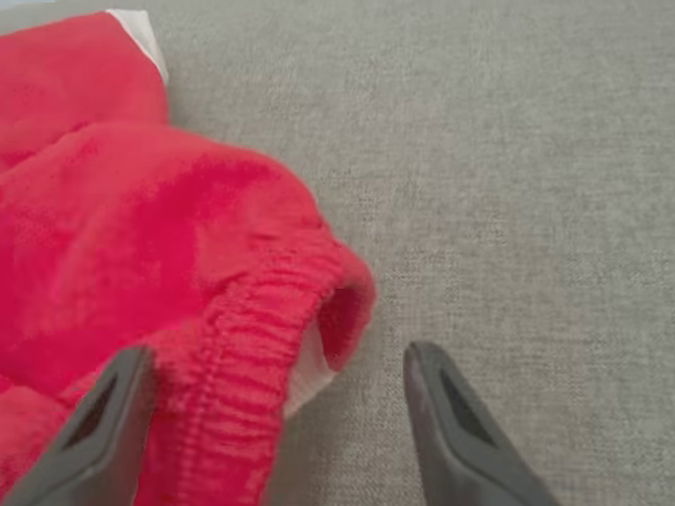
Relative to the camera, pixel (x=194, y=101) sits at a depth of 252 millimeters.
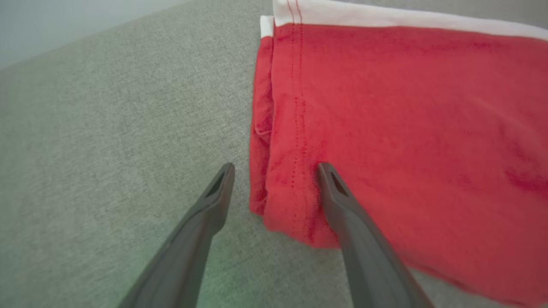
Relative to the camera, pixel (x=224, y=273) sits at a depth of 105 millimeters.
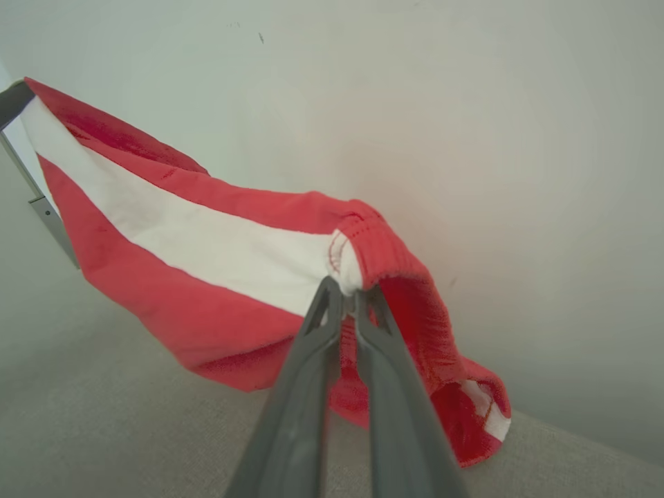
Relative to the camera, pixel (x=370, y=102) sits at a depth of 351 millimeters.
